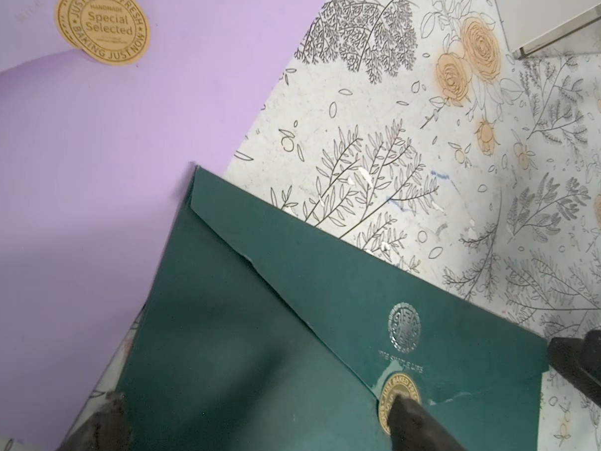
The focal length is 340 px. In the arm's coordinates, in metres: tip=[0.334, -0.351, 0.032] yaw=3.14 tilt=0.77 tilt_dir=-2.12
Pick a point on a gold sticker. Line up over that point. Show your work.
Gold sticker: at (403, 386)
Spot straight below the gripper: (227, 395)
Gap right in the picture ≈ 0.081 m
Gap up in the picture ≈ -0.007 m (measured parallel to the ground, though from here the point appears above the landing spot)
Picture right, in the arm's axes = (cos(yaw), sin(yaw)) = (cos(3.14), sin(3.14)) = (-1.000, 0.002)
Picture up, in the arm's axes = (-sin(yaw), cos(yaw)) = (-0.002, -1.000)
Move = gap right × picture right + gap up × picture up = 0.081 × (-1.000, 0.002) + (-0.007) × (-0.002, -1.000) = (-0.081, 0.007) m
Goal = tip + move = (0.334, -0.351) + (-0.081, 0.007) = (0.253, -0.344) m
Length of the move = √((-0.081)² + 0.007²) = 0.081 m
Lined up to begin with (within 0.02 m)? 0.081 ≥ 0.02, so no
